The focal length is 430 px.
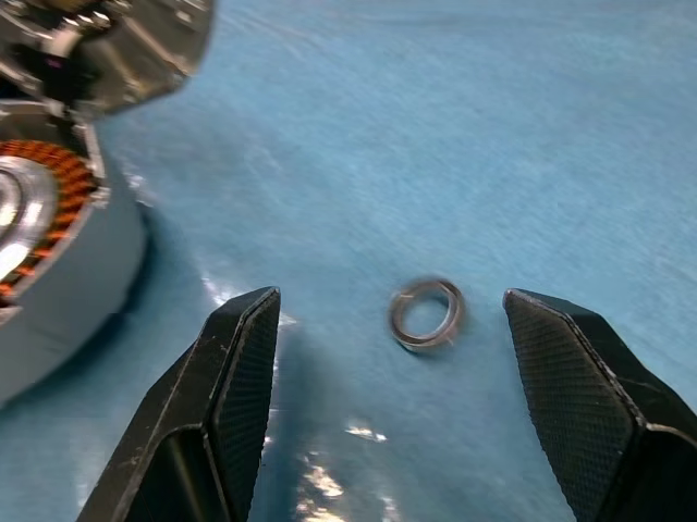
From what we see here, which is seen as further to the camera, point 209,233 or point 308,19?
point 308,19

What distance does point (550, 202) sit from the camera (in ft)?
0.446

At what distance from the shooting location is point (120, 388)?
11.0 cm

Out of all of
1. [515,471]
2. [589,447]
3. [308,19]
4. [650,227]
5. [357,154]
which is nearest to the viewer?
[589,447]

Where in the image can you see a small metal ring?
(426, 314)

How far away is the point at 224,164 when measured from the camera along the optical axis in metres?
0.157

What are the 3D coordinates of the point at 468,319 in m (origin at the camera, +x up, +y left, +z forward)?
(-0.015, -0.032, 0.114)

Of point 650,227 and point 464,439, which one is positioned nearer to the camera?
point 464,439

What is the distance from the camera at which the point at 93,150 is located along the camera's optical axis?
0.384 ft

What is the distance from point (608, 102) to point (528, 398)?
127mm

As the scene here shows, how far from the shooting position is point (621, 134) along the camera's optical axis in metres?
0.151

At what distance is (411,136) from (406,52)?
0.189 ft

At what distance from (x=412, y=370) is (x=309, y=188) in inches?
2.82

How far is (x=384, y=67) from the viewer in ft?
0.610

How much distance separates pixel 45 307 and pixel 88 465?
39 millimetres

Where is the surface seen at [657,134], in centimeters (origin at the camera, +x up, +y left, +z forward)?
(4.6, -10.9, 15.0)

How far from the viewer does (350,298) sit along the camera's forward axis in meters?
0.121

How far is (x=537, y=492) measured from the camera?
3.52 inches
